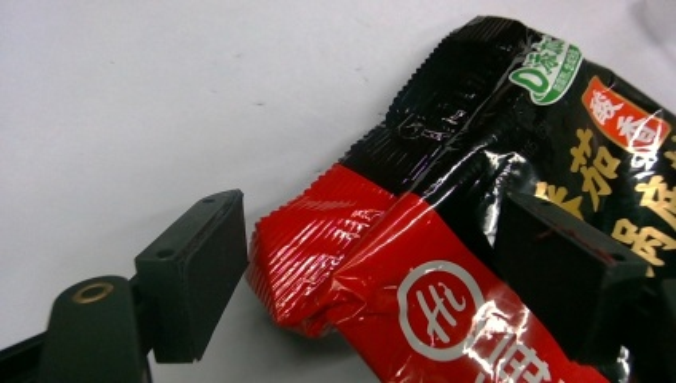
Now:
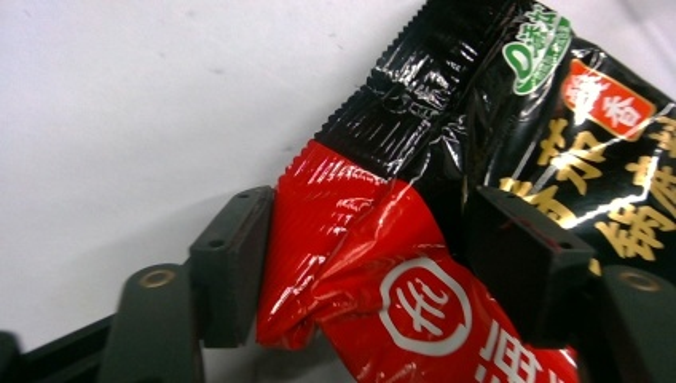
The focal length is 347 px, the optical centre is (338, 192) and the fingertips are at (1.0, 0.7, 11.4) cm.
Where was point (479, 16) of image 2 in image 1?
[487, 51]
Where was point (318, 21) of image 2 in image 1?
[346, 57]
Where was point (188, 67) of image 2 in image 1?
[235, 101]
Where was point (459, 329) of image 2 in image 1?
[468, 337]
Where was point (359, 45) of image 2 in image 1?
[383, 77]
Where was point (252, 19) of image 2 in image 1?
[290, 58]
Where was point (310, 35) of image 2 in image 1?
[339, 70]
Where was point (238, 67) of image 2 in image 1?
[277, 100]
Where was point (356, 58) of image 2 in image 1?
[380, 89]
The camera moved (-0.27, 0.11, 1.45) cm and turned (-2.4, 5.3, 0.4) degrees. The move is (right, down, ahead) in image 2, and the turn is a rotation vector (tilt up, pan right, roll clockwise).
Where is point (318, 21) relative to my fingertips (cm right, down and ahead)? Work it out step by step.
Match in image 1: (346, 57)
Lens distortion: small
Without the rotation = (346, 57) rotated by (2.4, -5.3, -0.4) degrees = (313, 40)
Disparity in y = 40 − 21 = 19 px
Pixels from centre = 40 − 192 = -152 px
Depth = (focal length × move down − pixels from centre × move ahead) / disparity = (347 × 0.11 − (-152) × 1.45) / 19 = (38.17 − (-220.4)) / 19 = 258.57 / 19 = 13.6 cm
Right of the camera = (x − centre x) × depth / focal length = (318 − 338) × 13.6 / 347 = -0.8 cm
Down from the camera = (y − centre y) × depth / focal length = (21 − 192) × 13.6 / 347 = -6.7 cm
Offset = (right, down, depth) − fingertips = (-0.8, -6.7, 13.6) − (1.0, 0.7, 11.4) = (-1.8, -7.4, 2.2) cm
Would closing now pinch that exact spot? no
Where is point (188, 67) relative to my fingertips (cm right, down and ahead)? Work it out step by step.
Match in image 1: (235, 101)
Lens distortion: small
Without the rotation = (235, 101) rotated by (2.4, -5.3, -0.4) degrees = (197, 83)
Disparity in y = 83 − 67 = 16 px
Pixels from centre = 83 − 192 = -109 px
Depth = (focal length × move down − pixels from centre × move ahead) / disparity = (347 × 0.11 − (-109) × 1.45) / 16 = (38.17 − (-158.05)) / 16 = 196.22 / 16 = 12.3 cm
Right of the camera = (x − centre x) × depth / focal length = (188 − 338) × 12.3 / 347 = -5.3 cm
Down from the camera = (y − centre y) × depth / focal length = (67 − 192) × 12.3 / 347 = -4.4 cm
Offset = (right, down, depth) − fingertips = (-5.3, -4.4, 12.3) − (1.0, 0.7, 11.4) = (-6.3, -5.1, 0.9) cm
Would closing now pinch that exact spot? no
